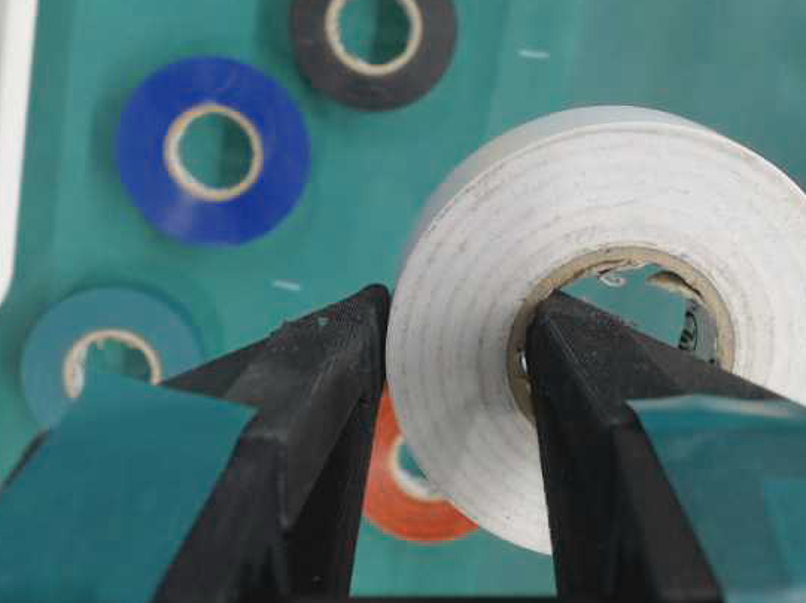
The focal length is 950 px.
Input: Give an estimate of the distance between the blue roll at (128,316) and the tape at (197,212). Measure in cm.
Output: Around 5.2cm
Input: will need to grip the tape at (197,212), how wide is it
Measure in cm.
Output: Around 7.5cm
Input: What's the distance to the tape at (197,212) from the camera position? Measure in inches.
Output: Around 15.3in
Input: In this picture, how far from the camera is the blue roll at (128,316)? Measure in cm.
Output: Around 39.3cm
